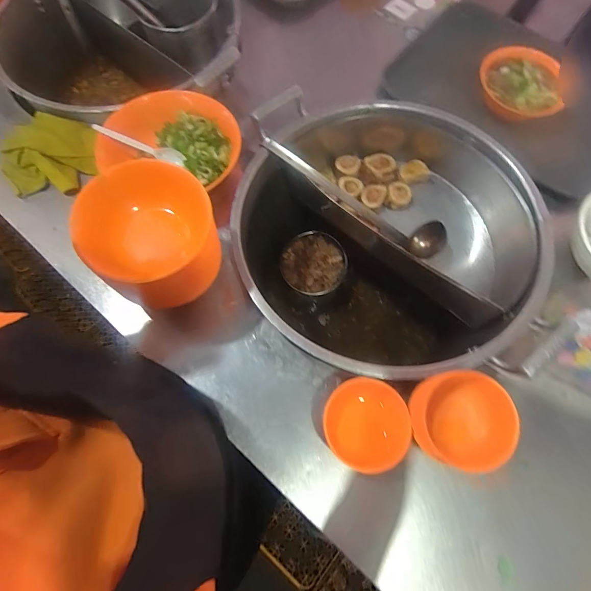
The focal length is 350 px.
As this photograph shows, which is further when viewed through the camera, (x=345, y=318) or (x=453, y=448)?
(x=345, y=318)

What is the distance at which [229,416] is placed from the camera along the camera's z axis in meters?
0.480

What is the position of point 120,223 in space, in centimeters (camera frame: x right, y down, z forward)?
(-21.8, -9.0, 44.1)

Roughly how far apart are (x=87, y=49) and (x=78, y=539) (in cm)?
112.2

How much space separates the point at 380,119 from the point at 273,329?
0.429m

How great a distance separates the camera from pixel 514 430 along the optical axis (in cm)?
39.1

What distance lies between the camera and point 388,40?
76.7cm

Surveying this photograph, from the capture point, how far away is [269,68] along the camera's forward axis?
32.56 inches

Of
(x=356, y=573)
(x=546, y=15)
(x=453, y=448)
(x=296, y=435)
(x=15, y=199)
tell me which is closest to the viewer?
(x=453, y=448)

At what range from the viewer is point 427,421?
0.432m

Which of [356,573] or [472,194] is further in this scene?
[356,573]

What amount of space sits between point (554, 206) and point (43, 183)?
894 millimetres

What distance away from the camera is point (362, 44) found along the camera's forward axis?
0.787 m

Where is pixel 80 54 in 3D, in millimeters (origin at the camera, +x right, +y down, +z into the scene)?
(-562, -628, 922)

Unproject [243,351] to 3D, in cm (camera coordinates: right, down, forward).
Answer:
(-7.5, 8.2, 51.0)

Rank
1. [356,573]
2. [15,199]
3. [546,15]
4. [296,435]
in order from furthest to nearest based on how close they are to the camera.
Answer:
1. [356,573]
2. [546,15]
3. [15,199]
4. [296,435]

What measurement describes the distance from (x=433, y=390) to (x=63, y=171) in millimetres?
686

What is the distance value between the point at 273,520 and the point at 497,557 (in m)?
0.965

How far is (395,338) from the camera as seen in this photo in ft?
2.624

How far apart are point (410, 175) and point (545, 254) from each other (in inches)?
10.93

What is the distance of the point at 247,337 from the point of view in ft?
1.700

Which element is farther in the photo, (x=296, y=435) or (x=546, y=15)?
(x=546, y=15)

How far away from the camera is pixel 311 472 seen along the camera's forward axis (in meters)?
0.459
